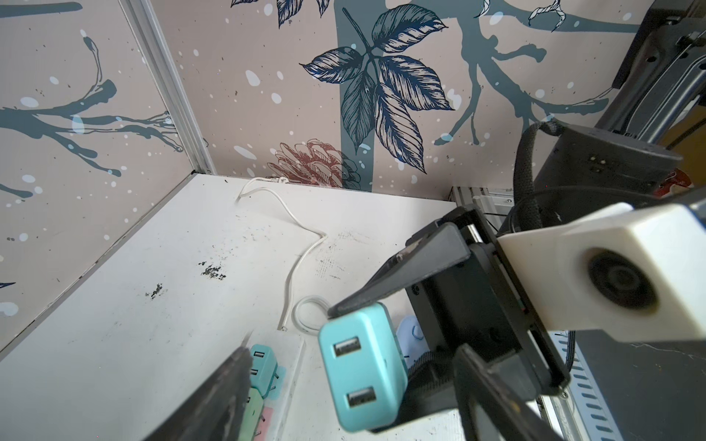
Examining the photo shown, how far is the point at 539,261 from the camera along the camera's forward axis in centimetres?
12.3

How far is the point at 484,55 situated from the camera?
464 mm

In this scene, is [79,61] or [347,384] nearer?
[347,384]

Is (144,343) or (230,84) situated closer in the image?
(144,343)

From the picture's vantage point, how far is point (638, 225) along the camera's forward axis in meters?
0.073

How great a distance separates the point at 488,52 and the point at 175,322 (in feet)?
2.292

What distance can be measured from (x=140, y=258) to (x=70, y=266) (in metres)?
0.115

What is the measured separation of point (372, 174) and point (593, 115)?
477mm

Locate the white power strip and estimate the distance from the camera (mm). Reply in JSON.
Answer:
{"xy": [292, 362], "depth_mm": 333}

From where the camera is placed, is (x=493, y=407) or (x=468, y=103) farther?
(x=468, y=103)

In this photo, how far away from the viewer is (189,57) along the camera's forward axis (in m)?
0.564

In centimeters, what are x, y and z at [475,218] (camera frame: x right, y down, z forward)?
(7.6, 0.2, 15.3)

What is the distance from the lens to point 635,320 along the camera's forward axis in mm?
83

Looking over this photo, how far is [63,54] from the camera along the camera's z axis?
0.424 metres

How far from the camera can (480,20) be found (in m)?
0.432

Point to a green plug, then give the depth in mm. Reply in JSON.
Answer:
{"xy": [252, 415], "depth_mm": 265}

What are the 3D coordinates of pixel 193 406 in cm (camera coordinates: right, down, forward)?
(-4.2, 4.8, 6.6)

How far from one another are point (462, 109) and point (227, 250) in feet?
1.852

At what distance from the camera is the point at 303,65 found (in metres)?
0.521
